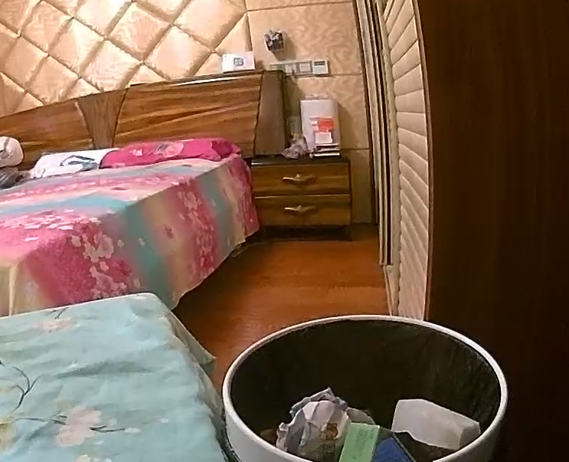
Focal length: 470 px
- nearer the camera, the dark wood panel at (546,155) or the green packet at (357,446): the green packet
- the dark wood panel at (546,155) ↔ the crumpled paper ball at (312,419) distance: 0.36 meters
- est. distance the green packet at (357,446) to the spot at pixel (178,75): 2.48 meters
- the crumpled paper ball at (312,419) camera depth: 0.26 meters
